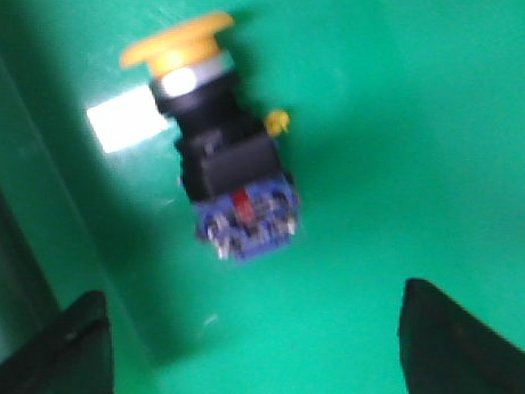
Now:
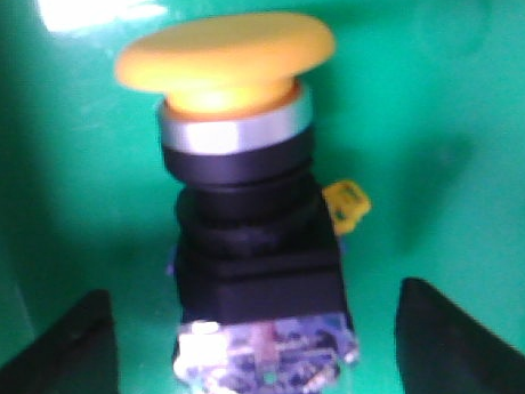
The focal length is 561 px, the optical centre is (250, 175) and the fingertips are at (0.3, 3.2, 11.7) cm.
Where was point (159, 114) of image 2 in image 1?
[151, 84]
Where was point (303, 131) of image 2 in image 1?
[230, 72]
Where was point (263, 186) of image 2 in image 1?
[214, 105]
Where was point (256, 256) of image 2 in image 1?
[220, 148]
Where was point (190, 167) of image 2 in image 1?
[172, 106]
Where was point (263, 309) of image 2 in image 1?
[232, 177]
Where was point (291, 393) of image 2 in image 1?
[269, 239]
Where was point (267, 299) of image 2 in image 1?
[232, 169]
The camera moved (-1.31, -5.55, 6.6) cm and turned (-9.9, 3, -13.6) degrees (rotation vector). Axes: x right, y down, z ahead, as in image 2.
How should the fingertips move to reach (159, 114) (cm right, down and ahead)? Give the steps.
In image 1: (151, 84)
Lens distortion: small
With the camera's turn undone = (151, 84) rotated by (9.9, -3, 13.6) degrees = (153, -46)
Shift in y = -46 - 114 = -160 px
Pixels from centre = -46 - 175 = -221 px
Depth = (focal length × move down - pixels from centre × move ahead) / shift = (561 × (-5.55) - (-221) × 6.6) / (-160) = (-3113.55 - (-1458.6)) / (-160) = -1654.95 / (-160) = 10.3 cm
Right of the camera = (x - centre x) × depth / focal length = (159 - 250) × 10.3 / 561 = -1.7 cm
Down from the camera = (y - centre y) × depth / focal length = (114 - 175) × 10.3 / 561 = -1.1 cm
Offset = (right, down, depth) - fingertips = (-1.7, -1.1, 10.3) - (0.3, 3.2, 11.7) = (-2.0, -4.3, -1.4) cm
Would the fingertips close on that exact spot? no
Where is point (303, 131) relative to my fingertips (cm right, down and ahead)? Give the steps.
In image 1: (230, 72)
Lens distortion: small
With the camera's turn undone = (230, 72) rotated by (9.9, -3, 13.6) degrees = (237, -38)
Shift in y = -38 - 131 = -169 px
Pixels from centre = -38 - 175 = -213 px
Depth = (focal length × move down - pixels from centre × move ahead) / shift = (561 × (-5.55) - (-213) × 6.6) / (-169) = (-3113.55 - (-1405.8)) / (-169) = -1707.75 / (-169) = 10.1 cm
Right of the camera = (x - centre x) × depth / focal length = (303 - 250) × 10.1 / 561 = 1.0 cm
Down from the camera = (y - centre y) × depth / focal length = (131 - 175) × 10.1 / 561 = -0.8 cm
Offset = (right, down, depth) - fingertips = (1.0, -0.8, 10.1) - (0.3, 3.2, 11.7) = (0.7, -4.0, -1.6) cm
Would the fingertips close on that exact spot? no
